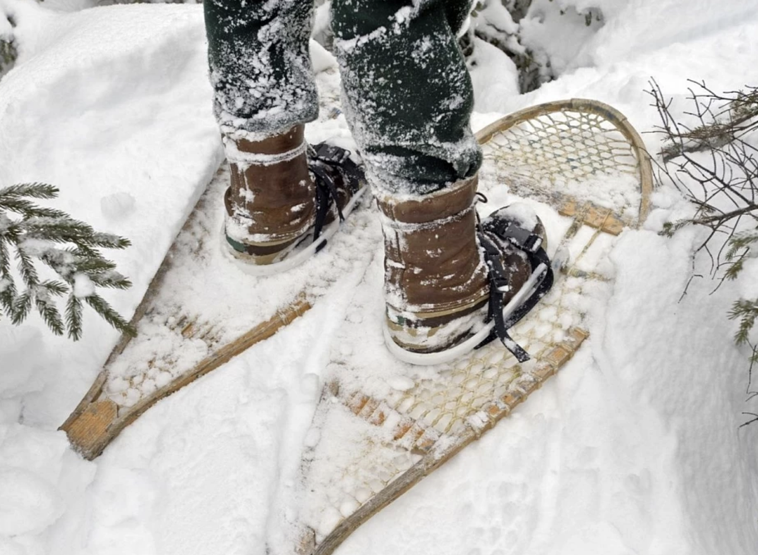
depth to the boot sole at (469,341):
1.3 metres
